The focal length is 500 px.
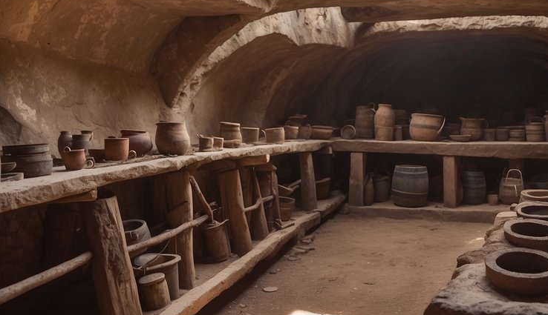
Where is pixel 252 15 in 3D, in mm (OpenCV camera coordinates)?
(-210, -1470, 5171)

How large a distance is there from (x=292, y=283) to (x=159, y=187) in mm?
1653

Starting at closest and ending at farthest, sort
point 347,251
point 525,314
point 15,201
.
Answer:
point 525,314, point 15,201, point 347,251

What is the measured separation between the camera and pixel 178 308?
3.80 meters

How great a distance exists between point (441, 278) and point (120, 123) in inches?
141

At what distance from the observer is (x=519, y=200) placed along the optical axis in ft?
24.3

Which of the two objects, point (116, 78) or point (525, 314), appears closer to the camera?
point (525, 314)

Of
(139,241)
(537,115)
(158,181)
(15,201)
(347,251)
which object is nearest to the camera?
(15,201)

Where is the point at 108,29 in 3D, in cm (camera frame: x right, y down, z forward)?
(-146, -115, 456)

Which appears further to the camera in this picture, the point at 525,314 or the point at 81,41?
the point at 81,41

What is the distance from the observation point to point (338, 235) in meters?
6.98

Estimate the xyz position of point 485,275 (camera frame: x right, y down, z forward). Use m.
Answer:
(1.21, 0.67, 2.78)

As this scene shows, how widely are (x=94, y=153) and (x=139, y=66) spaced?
156 centimetres

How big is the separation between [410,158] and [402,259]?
526 centimetres

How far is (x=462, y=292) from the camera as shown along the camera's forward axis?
8.23ft

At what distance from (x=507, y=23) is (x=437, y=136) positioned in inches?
82.3

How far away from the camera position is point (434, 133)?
806 centimetres

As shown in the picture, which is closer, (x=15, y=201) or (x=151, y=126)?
(x=15, y=201)

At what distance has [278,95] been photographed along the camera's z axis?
8209 mm

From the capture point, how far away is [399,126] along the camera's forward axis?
8395 millimetres

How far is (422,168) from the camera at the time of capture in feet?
26.3

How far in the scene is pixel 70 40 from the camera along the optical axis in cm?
428

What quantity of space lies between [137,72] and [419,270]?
12.1 ft
